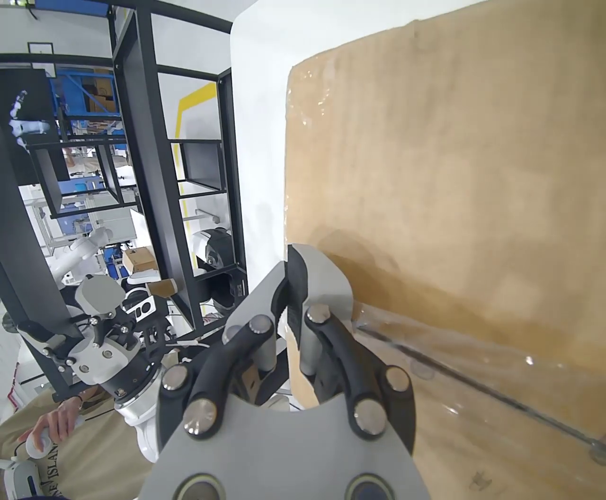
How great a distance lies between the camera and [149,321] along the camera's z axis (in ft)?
1.073

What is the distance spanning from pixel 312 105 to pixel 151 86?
524mm

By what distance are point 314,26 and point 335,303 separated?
34.6 centimetres

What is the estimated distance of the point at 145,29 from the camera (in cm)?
40.7

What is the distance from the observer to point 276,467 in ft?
0.167

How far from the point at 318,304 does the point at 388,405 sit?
35 millimetres

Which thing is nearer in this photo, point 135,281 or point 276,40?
point 276,40

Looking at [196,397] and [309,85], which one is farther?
[309,85]

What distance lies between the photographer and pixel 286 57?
0.308 meters

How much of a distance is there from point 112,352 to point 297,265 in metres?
0.283

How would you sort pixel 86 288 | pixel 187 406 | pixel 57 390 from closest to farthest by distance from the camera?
1. pixel 187 406
2. pixel 86 288
3. pixel 57 390

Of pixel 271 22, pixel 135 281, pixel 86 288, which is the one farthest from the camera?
pixel 135 281

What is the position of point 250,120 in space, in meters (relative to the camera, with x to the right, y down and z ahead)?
(-0.086, -0.235, 0.411)

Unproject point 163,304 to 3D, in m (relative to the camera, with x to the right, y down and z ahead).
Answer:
(-0.215, 0.090, 0.364)

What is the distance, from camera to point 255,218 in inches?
18.97

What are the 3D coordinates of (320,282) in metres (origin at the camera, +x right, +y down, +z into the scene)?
(0.009, 0.013, 0.089)

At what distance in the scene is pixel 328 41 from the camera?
256 millimetres

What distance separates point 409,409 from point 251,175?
0.453 metres

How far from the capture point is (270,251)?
0.475m

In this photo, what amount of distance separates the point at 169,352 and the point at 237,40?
1.718ft

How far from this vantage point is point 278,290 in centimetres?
10.0

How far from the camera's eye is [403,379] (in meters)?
0.066

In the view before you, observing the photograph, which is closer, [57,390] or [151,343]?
[151,343]
